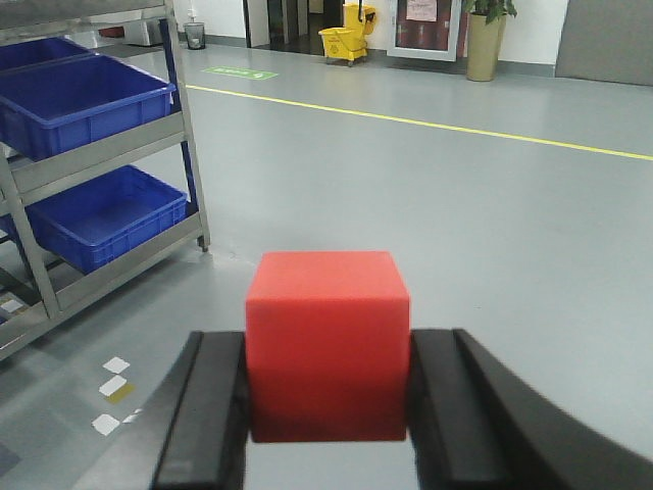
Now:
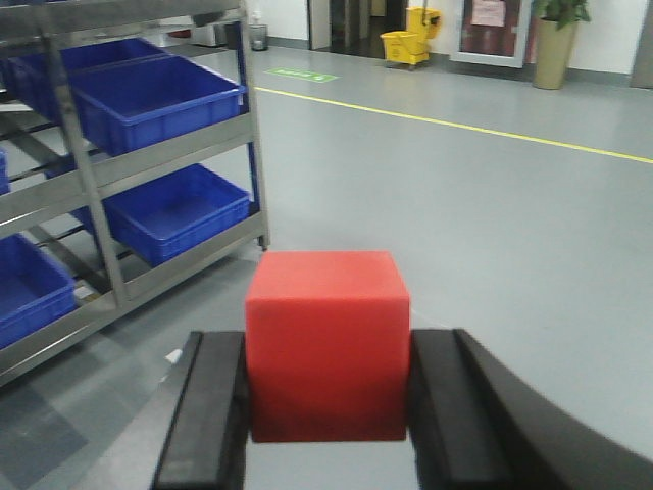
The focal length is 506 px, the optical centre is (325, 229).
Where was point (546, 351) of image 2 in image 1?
[482, 332]
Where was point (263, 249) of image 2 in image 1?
[204, 250]
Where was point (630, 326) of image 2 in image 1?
[558, 303]
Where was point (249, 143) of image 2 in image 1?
[183, 142]
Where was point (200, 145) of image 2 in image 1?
[130, 146]
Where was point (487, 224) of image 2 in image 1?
[425, 213]
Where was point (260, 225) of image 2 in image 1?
[199, 225]
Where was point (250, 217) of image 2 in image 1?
[188, 218]
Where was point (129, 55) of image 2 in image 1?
[50, 56]
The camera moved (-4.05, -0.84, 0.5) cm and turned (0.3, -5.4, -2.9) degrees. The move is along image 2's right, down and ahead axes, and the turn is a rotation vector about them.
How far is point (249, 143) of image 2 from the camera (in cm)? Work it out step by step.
In image 1: (183, 142)
Lens distortion: small
Without the rotation = (183, 142) rotated by (-0.3, 5.4, 2.9) degrees = (238, 141)
Shift in x = 238 - 249 = -11 px
Pixels from centre = 238 - 325 = -87 px
Depth = (focal length * move right - pixels from centre * move ahead) / shift = (506 * (-4.05) - (-87) * 0.5) / (-11) = (-2049.3 - (-43.5)) / (-11) = -2005.8 / (-11) = 182.3 cm
